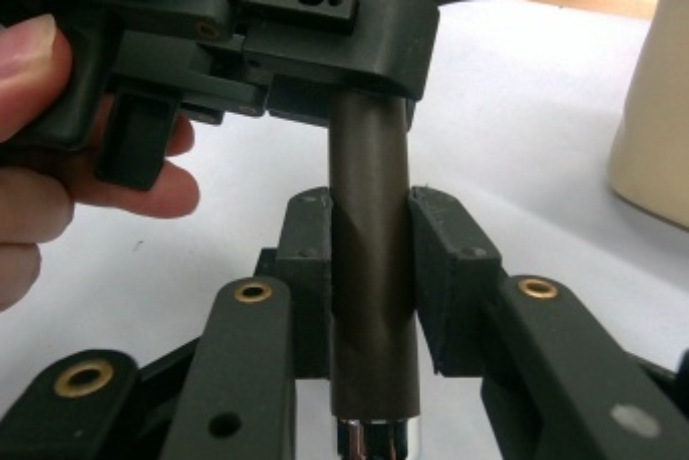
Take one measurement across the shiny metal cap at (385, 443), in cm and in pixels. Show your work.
Physical size: about 1.6 cm
Opposite edges: (338, 445), (416, 443)
Apparent size = sqrt((416 - 338)^2 + (445 - 443)^2) = 78 px
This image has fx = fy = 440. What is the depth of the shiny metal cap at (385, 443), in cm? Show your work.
Depth = focal length * physical size / apparent size = 440 * 1.6 / 78 = 9.0 cm
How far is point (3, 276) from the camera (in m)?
0.108
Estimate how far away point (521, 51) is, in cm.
32.2
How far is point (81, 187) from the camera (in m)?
0.130
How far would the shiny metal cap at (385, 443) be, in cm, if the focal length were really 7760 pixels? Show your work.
Depth = focal length * physical size / apparent size = 7760 * 1.6 / 78 = 159.2 cm
